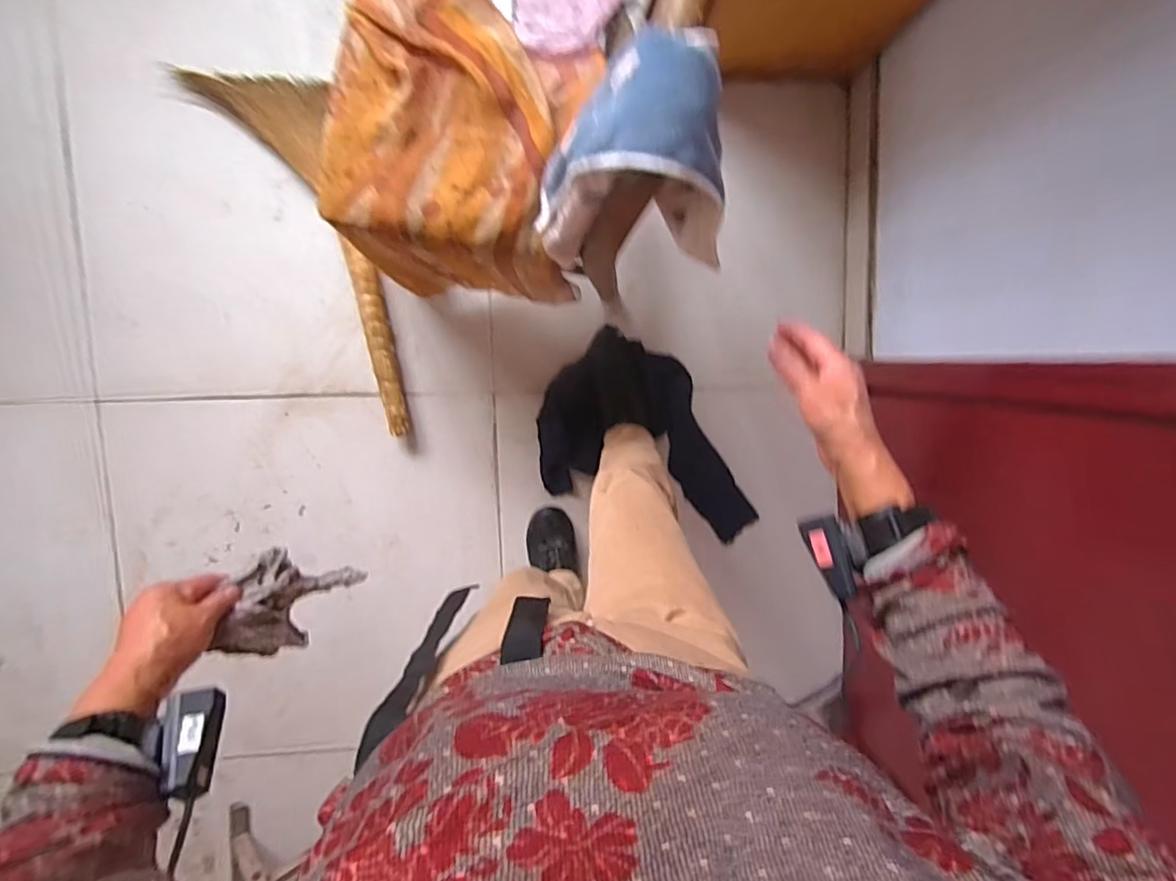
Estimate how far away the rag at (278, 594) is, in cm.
58.9
